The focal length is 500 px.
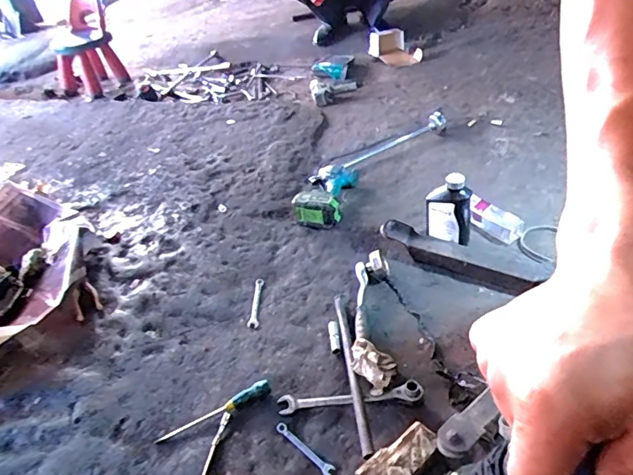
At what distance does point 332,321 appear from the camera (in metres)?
1.181

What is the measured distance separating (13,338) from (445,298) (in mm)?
1017

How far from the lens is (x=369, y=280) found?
1265 mm

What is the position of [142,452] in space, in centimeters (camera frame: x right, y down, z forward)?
(-33.1, 41.0, 95.0)

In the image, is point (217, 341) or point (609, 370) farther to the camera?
point (217, 341)

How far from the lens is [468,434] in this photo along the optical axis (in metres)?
0.857

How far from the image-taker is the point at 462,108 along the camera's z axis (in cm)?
203.2

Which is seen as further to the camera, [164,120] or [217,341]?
[164,120]

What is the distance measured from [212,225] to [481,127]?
3.531 feet

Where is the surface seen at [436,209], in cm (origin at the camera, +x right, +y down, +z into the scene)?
(30.9, -7.3, 128.4)

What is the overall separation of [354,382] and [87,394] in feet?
1.836

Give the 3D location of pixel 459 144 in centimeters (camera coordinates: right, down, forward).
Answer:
(51.0, -33.3, 178.4)

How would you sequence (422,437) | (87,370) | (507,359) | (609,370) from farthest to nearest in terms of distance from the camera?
(87,370) > (422,437) > (507,359) > (609,370)

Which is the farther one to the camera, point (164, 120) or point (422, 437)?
point (164, 120)

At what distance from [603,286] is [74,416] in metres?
1.058

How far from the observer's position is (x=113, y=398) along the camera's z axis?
1.045 metres

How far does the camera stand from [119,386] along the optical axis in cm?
106.8

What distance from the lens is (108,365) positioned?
1.110 metres

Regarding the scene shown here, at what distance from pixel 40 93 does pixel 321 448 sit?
2191 millimetres

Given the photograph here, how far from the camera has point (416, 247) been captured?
1.313 metres

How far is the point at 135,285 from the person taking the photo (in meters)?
1.306

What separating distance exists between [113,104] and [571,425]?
2.443 m

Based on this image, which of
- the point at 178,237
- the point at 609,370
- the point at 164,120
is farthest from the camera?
the point at 164,120
